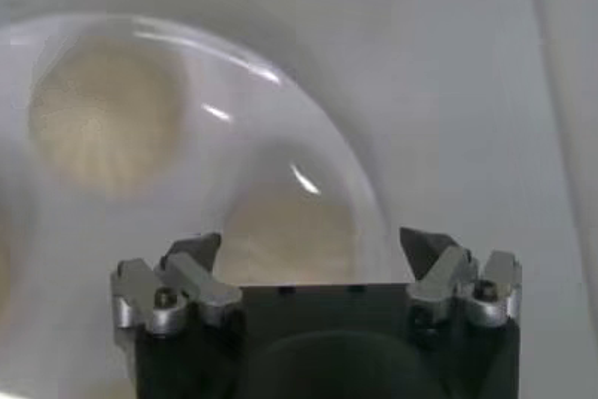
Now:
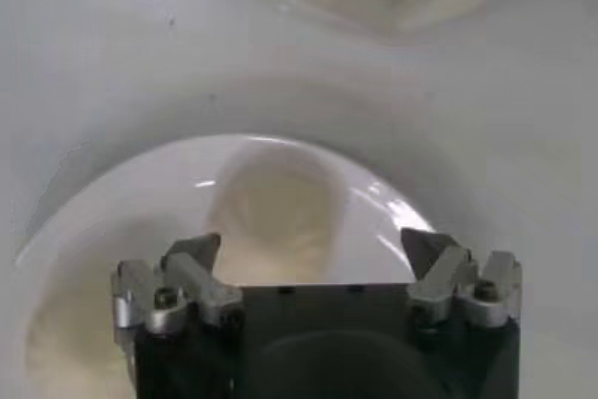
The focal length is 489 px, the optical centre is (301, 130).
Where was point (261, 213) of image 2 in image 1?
[88, 98]
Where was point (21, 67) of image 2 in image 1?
out of view
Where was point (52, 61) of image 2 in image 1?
out of view
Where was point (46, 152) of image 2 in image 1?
out of view
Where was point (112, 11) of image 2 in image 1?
out of view
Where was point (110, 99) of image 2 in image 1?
out of view
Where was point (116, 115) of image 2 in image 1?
out of view
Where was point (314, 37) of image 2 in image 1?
out of view
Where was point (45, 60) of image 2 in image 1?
out of view
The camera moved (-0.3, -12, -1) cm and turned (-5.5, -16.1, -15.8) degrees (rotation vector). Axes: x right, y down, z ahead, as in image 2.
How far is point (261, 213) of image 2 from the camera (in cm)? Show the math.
Same point in image 1: (88, 98)
Lens distortion: small
Without the rotation = (88, 98) rotated by (5.5, 16.1, 15.8) degrees = (255, 19)
Disparity in y = 19 - 213 = -194 px
Pixels from centre = 19 - 130 = -111 px
Depth = (focal length * move down - pixels from centre * move ahead) / disparity = (489 * (-12) - (-111) * (-1)) / (-194) = (-5868 - 111) / (-194) = -5979 / (-194) = 30.8 cm
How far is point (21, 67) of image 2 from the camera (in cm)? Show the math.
Same point in image 1: out of view, so can't triangulate
Estimated depth: about 33.5 cm
